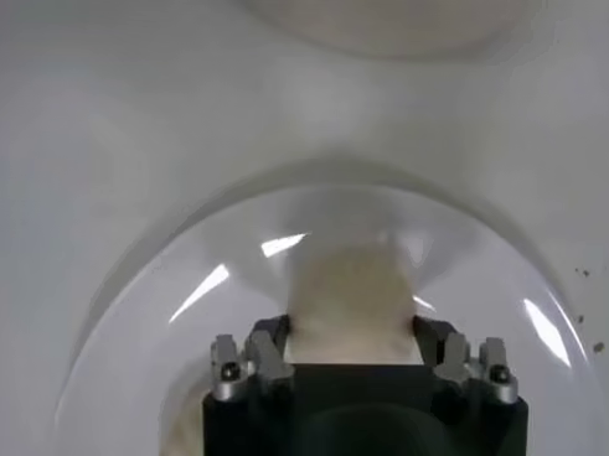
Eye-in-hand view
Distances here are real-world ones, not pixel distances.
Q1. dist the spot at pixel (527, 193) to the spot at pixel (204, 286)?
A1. 22.2cm

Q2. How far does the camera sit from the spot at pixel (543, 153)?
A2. 27.8cm

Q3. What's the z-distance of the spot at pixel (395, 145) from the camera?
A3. 27.4cm

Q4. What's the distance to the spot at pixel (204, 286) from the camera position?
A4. 24.2cm

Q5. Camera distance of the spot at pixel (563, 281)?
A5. 26.6cm

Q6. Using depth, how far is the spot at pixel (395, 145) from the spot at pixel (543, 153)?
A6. 10.8cm

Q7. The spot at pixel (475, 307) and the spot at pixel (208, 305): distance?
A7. 16.4cm

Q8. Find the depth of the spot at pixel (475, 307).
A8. 25.2cm

